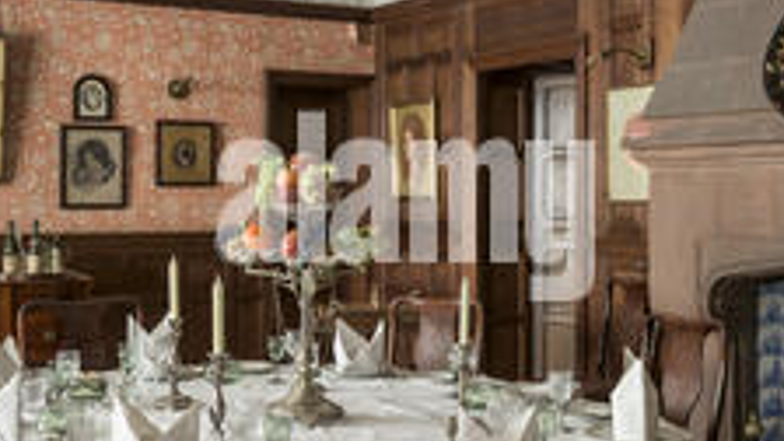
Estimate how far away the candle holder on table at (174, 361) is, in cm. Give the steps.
Opposite edges: (176, 314), (176, 410)
Physical size ≈ 28.1 cm
Size in the image = 410 - 314 = 96 px
Focal length ≈ 1180 px
Distance from the camera = focal length · physical size / size in the image = 1180 · 28.1 / 96 = 345.4 cm
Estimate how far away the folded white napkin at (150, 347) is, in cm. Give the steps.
Opposite edges: (162, 316), (162, 379)
Physical size ≈ 21.2 cm
Size in the image = 379 - 316 = 63 px
Distance from the camera = focal length · physical size / size in the image = 1180 · 21.2 / 63 = 397.1 cm
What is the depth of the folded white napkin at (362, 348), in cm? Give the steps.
Opposite edges: (341, 317), (341, 375)
Physical size ≈ 21.1 cm
Size in the image = 375 - 317 = 58 px
Distance from the camera = focal length · physical size / size in the image = 1180 · 21.1 / 58 = 429.3 cm
